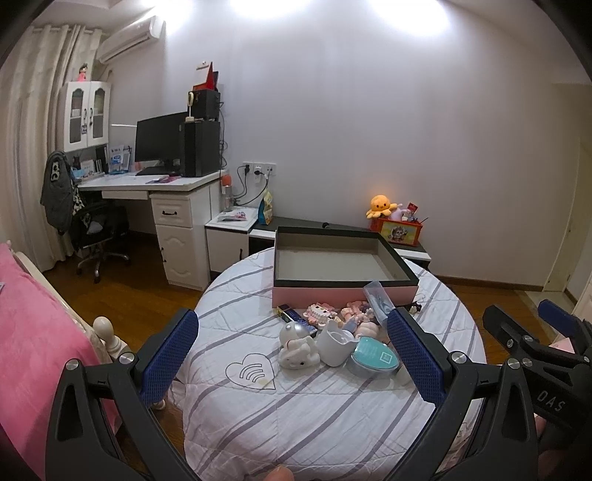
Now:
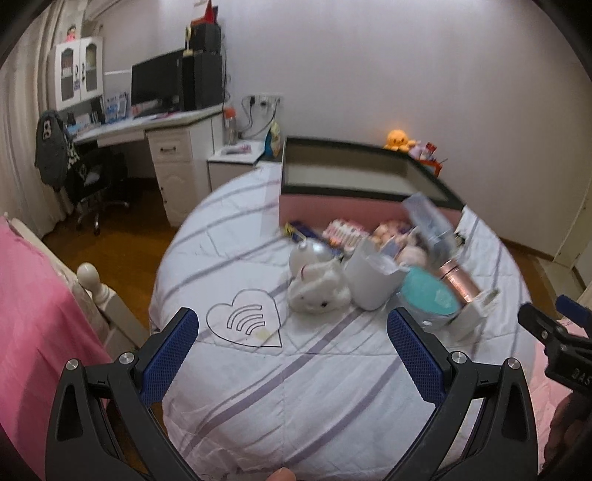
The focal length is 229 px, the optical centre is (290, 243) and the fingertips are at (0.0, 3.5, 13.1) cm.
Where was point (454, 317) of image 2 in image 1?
[397, 369]
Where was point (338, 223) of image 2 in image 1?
[314, 307]
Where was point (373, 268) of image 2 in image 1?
[334, 340]
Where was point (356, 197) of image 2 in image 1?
[328, 287]
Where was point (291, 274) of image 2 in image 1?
[281, 344]
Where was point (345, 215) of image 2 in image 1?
[320, 300]
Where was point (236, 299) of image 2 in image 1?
[245, 360]
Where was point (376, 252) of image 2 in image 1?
[338, 329]
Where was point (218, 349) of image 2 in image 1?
[234, 391]
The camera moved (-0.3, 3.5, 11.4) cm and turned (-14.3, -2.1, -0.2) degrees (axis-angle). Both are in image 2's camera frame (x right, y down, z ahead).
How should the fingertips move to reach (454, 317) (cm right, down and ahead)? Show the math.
Match in image 1: (397, 369)
Lens distortion: too large to triangulate
Depth by eye ≈ 17.5 cm
Right of the camera ≈ 16.3 cm
Down from the camera ≈ 7.4 cm
Offset = (right, down, depth) − fingertips = (16.3, 7.4, 17.5) − (0.0, 3.5, 13.1) = (16.3, 3.9, 4.4) cm
Between the fingers? no
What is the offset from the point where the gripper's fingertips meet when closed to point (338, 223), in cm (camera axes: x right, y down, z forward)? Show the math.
Match in image 1: (314, 307)
Lens distortion: too large to triangulate
Depth by eye ≈ 26.3 cm
Right of the camera = (x − centre x) × depth ÷ focal length = (338 − 290) × 26.3 ÷ 229 = 5.5 cm
Down from the camera = (y − centre y) × depth ÷ focal length = (223 − 243) × 26.3 ÷ 229 = -2.3 cm
Offset = (right, down, depth) − fingertips = (5.5, -2.3, 26.3) − (0.0, 3.5, 13.1) = (5.5, -5.8, 13.2) cm
Between the fingers? no
